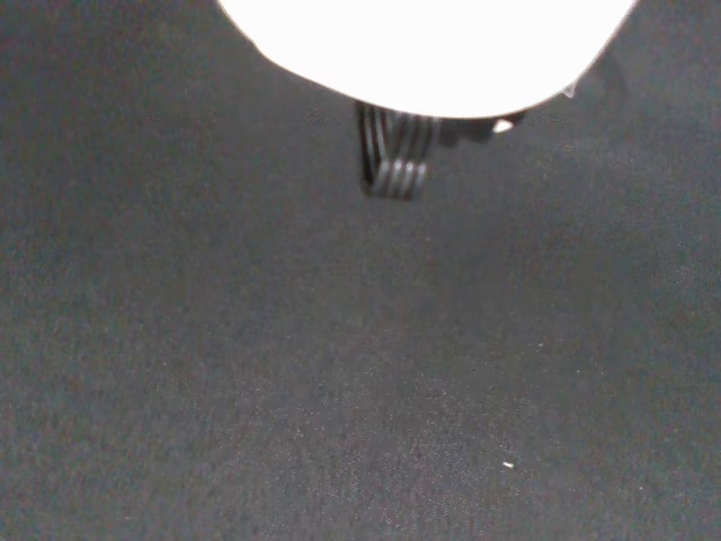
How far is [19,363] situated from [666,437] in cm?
20.7

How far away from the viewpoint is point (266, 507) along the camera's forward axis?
0.720 feet

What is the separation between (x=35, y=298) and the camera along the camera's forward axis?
8.43 inches

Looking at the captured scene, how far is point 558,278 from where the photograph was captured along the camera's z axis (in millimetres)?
223

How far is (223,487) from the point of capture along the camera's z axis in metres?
0.219

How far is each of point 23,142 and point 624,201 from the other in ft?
0.621

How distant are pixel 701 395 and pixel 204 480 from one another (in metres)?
0.163

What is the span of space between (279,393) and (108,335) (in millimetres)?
56

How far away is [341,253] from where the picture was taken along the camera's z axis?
8.62 inches

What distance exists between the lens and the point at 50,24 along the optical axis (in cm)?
21.1

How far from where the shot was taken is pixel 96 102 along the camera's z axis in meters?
0.213

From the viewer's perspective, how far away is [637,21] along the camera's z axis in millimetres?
221

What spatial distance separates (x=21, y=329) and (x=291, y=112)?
107mm

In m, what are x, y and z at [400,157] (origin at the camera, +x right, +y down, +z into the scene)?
(0.011, -0.033, 0.199)

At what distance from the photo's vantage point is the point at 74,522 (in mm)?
216

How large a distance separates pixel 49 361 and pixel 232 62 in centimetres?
10.9

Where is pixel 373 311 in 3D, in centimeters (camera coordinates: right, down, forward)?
(0.3, 1.3, 22.0)

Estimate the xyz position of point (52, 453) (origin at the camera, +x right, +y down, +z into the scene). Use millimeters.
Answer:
(-97, 57, 216)
